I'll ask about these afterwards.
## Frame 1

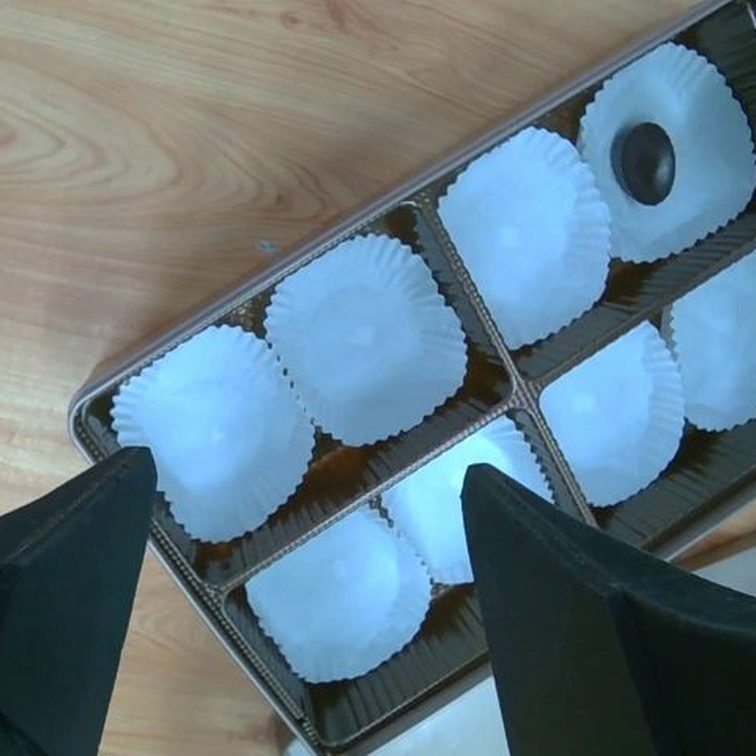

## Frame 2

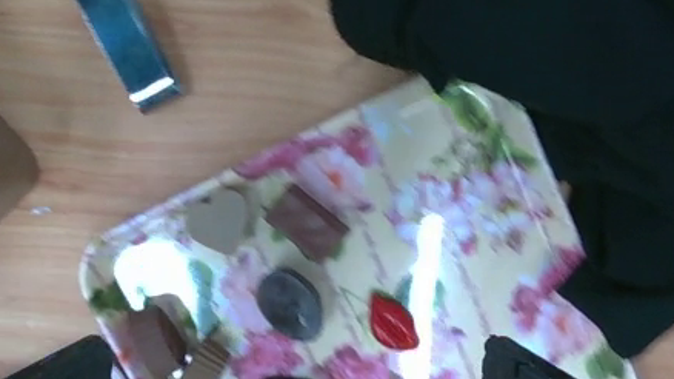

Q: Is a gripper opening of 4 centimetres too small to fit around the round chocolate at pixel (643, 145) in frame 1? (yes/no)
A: no
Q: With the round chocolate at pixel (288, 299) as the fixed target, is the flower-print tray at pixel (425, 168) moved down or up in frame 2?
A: down
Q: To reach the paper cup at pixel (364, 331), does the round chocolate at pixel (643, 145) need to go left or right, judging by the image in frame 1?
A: left
